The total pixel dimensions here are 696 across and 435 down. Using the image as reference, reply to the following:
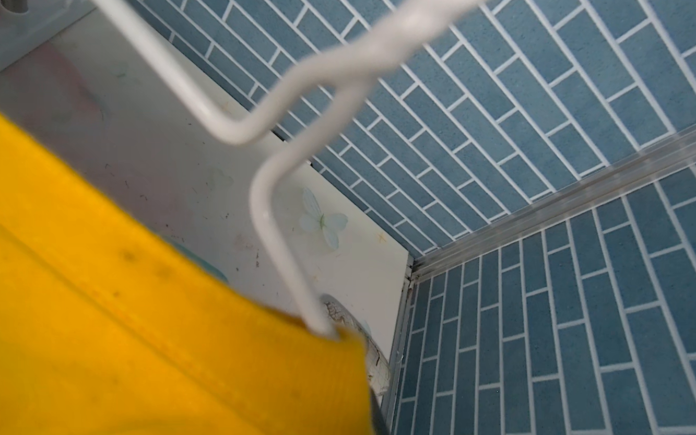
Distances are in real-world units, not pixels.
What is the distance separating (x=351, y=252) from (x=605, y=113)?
17.43 inches

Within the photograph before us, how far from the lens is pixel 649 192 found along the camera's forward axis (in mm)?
502

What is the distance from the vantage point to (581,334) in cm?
46.3

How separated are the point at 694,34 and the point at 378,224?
0.534 m

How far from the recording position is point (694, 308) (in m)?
0.393

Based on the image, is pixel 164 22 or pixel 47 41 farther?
pixel 164 22

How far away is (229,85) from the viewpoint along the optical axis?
0.633 m

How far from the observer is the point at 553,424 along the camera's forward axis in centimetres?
42.8

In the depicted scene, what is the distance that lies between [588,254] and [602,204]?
3.29 inches

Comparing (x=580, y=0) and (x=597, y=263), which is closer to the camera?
(x=580, y=0)

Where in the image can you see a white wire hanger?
[181, 81]

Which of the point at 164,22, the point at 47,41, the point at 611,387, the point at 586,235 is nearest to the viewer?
the point at 611,387

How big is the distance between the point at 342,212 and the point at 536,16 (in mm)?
425

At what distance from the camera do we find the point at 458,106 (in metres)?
0.544

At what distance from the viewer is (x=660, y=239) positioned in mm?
459

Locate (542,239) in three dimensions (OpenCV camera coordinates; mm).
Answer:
(323, 33, 594)

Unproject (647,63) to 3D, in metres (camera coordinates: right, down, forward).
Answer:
(0.374, -0.181, 0.441)

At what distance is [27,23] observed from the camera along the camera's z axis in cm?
40.3

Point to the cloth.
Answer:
[51,308]
